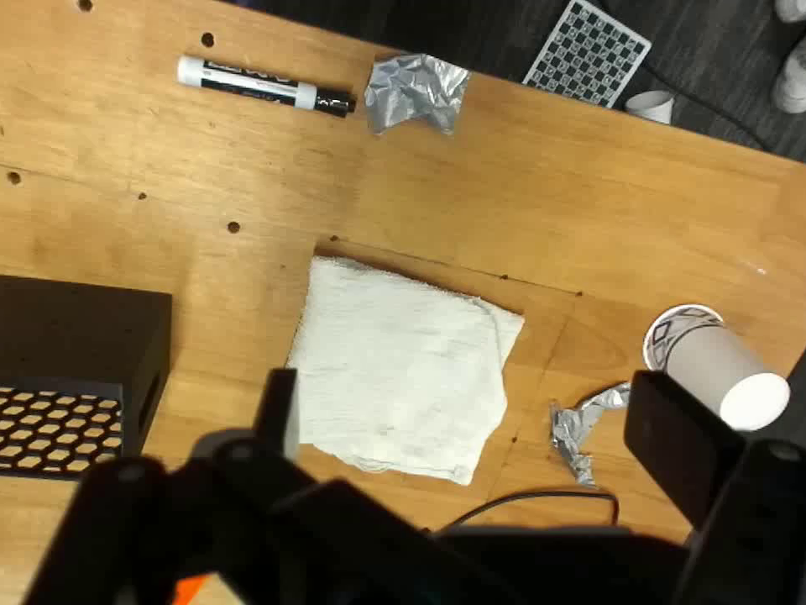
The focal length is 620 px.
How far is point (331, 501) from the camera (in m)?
0.093
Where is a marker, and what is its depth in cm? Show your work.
Location: (263, 86)
Edges: (176, 68), (355, 105)
Span in pixels = sqrt((355 - 176)**2 + (105 - 68)**2) = 183 px
Real span ~ 12.1 cm
Distance = focal length * real span / span in pixels = 620 * 12.1 / 183 = 41.0 cm
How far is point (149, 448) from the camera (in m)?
0.552
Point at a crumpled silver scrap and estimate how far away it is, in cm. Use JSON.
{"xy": [416, 91], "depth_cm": 43.1}
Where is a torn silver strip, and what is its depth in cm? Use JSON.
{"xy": [573, 425], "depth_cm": 56.3}
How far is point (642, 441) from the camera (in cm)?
15.3
